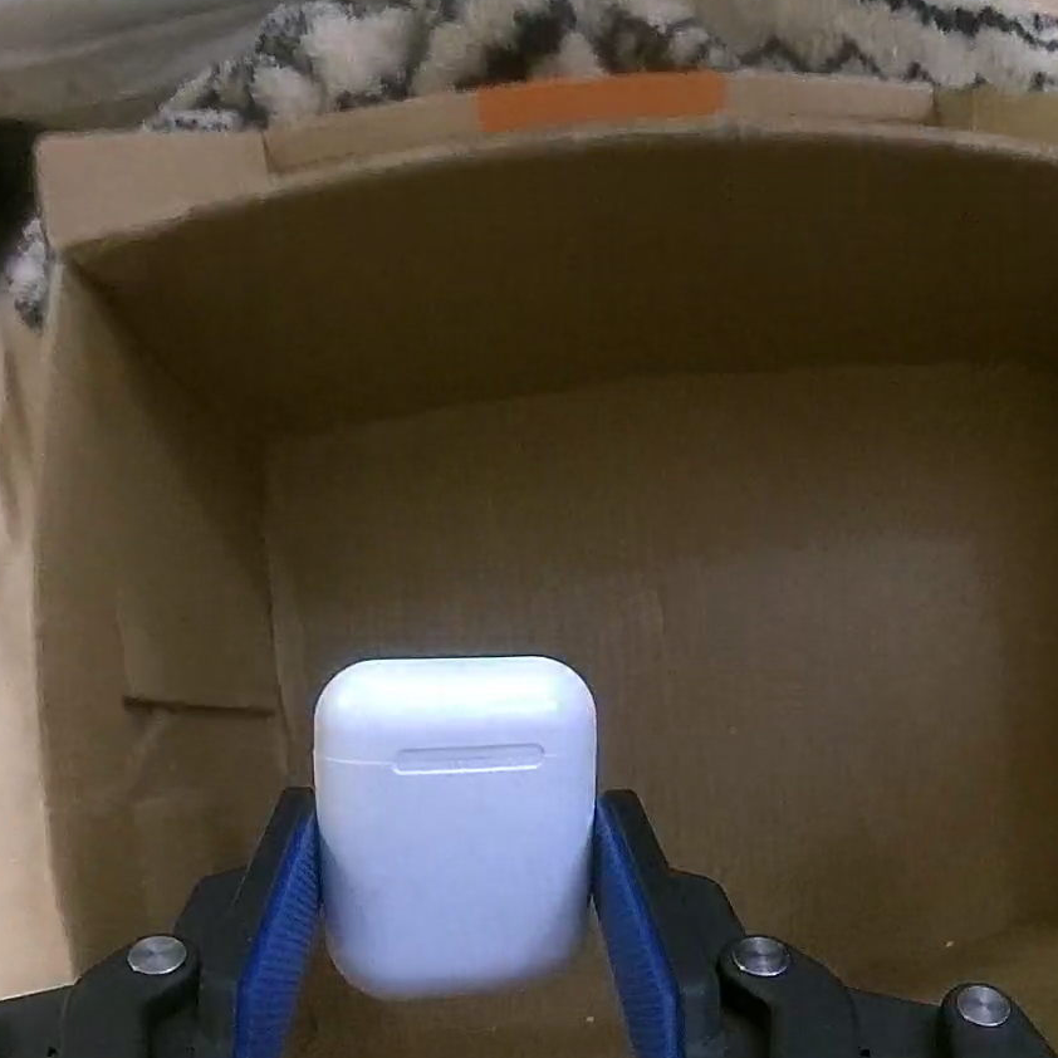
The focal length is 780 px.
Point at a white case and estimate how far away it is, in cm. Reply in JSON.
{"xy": [455, 773], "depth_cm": 10.7}
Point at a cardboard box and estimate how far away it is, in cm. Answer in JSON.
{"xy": [832, 416], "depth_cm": 20.3}
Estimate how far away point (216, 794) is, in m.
0.163
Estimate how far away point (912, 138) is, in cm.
10.5
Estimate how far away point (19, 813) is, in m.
0.236
